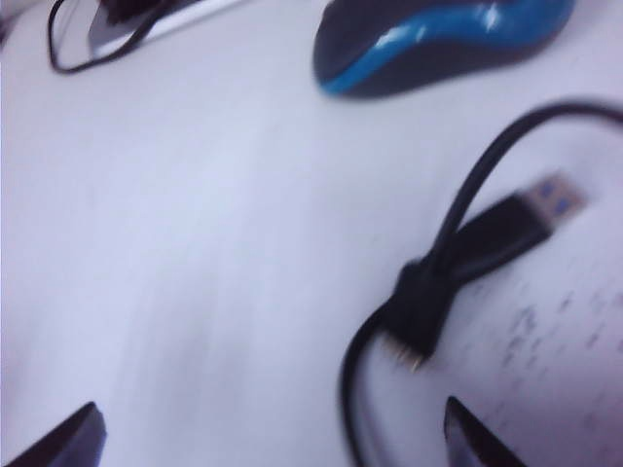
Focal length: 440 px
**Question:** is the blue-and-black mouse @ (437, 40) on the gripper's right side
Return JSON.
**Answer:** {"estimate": true}

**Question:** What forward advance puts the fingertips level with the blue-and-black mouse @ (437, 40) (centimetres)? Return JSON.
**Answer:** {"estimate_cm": 10}

